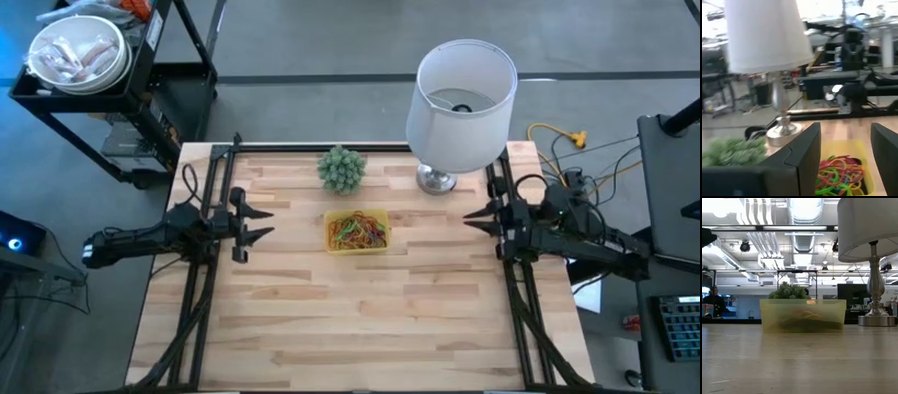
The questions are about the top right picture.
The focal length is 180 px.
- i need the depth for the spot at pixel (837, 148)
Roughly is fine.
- 40cm.
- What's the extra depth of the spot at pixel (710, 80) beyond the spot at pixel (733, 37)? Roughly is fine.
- 313cm.
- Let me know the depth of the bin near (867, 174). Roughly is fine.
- 31cm.
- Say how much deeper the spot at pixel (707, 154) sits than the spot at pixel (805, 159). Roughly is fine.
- 24cm.
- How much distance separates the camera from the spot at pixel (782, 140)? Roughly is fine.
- 48cm.
